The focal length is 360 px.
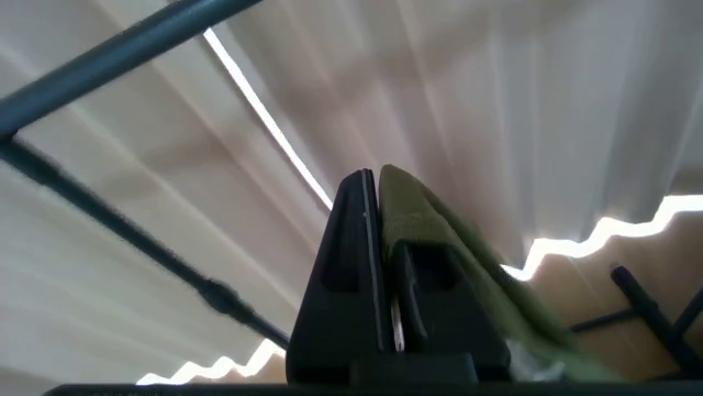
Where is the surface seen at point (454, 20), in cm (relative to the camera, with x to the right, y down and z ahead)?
(15.7, -26.1, 52.9)

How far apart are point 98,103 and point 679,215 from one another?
4.760 feet

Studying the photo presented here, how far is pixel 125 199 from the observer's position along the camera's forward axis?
0.642m

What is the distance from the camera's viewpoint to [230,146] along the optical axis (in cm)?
61.1

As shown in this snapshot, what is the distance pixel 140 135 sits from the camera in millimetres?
562

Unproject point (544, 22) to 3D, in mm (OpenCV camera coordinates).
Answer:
(310, -275, 564)

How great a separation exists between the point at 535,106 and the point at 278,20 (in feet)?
1.626

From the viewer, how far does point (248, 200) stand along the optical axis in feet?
2.389

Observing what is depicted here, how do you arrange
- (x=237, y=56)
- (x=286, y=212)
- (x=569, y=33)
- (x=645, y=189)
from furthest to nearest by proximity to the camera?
(x=645, y=189) → (x=286, y=212) → (x=569, y=33) → (x=237, y=56)

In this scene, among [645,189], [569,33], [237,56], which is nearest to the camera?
[237,56]

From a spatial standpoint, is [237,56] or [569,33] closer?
[237,56]

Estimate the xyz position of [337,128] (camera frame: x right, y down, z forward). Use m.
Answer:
(-0.019, -0.122, 0.639)

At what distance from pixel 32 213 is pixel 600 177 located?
1.210 meters

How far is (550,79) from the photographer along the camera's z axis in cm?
64.4

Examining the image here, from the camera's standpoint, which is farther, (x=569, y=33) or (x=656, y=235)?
(x=656, y=235)

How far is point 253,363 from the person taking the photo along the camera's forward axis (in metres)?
1.300

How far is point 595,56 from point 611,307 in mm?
728

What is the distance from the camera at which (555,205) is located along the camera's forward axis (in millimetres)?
925

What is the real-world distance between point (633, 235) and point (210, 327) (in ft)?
4.298

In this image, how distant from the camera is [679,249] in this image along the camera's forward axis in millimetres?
1001

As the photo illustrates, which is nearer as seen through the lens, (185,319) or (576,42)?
(576,42)

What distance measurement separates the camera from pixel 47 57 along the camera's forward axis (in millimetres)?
464

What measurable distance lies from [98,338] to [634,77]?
1.469 metres
